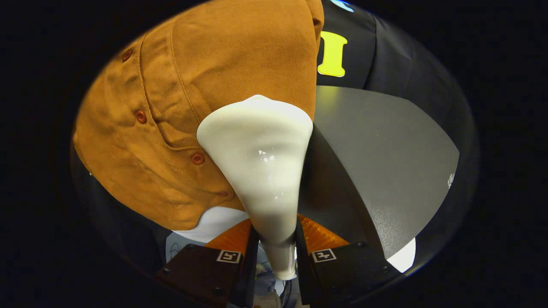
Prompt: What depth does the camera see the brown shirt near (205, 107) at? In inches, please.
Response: 4.0 in.

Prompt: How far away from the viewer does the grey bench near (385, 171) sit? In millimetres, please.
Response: 113 mm.

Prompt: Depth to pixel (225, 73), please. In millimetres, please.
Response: 89 mm.

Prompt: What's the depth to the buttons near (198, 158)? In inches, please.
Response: 5.2 in.

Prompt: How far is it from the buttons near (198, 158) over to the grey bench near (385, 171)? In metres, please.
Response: 0.197 m.

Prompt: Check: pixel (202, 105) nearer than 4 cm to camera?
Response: Nope.

